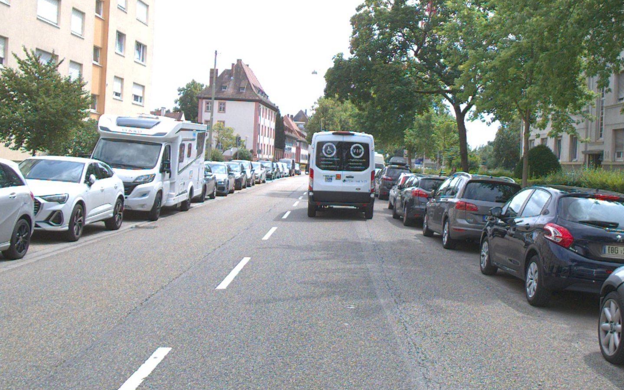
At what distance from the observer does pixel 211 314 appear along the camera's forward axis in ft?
24.2

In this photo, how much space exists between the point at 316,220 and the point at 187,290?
10984 mm

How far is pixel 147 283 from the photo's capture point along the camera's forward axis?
9.36m

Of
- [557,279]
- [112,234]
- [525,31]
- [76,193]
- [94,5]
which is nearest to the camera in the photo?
[557,279]

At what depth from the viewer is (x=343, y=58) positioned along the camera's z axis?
123 ft

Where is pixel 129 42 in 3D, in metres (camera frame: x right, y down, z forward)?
(-12.14, -9.66, 46.94)

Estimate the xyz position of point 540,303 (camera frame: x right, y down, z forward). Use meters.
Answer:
(2.78, 1.26, 8.44)

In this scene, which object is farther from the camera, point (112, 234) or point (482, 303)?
point (112, 234)

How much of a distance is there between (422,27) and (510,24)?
17254 millimetres

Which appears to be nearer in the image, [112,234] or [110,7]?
[112,234]

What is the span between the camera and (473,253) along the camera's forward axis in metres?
14.1

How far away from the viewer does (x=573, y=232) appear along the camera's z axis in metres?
8.32

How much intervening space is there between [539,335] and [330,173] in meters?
13.4

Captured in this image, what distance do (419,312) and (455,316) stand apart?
1.25ft

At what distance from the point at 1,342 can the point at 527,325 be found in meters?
5.01

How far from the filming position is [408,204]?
65.9 ft

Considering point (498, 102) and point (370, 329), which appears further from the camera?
point (498, 102)

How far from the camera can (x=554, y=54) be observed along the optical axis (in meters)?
14.7

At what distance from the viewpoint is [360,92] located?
40.3 metres

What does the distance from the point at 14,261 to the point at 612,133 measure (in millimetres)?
34589

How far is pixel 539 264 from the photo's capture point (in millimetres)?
8717

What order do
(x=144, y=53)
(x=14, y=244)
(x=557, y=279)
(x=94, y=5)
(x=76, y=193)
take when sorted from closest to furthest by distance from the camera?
(x=557, y=279) → (x=14, y=244) → (x=76, y=193) → (x=94, y=5) → (x=144, y=53)

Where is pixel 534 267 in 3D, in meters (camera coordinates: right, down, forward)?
(2.80, 0.87, 8.74)
